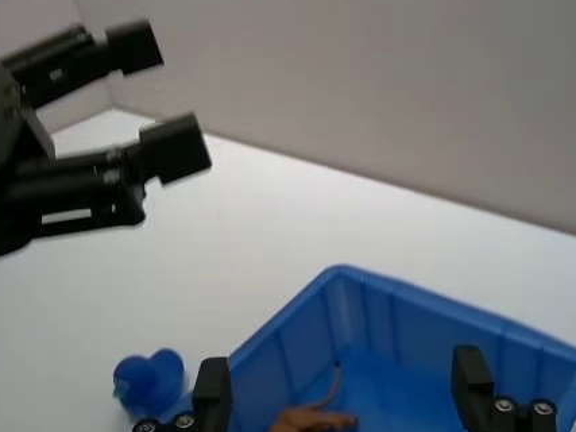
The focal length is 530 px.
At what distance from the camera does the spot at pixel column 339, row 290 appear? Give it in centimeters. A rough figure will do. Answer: 37 cm
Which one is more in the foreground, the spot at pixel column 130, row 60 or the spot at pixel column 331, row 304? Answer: The spot at pixel column 130, row 60
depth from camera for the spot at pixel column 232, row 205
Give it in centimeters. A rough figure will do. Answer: 62 cm
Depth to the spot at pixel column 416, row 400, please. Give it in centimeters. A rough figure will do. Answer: 34 cm
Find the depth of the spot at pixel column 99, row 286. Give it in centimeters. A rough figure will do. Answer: 54 cm
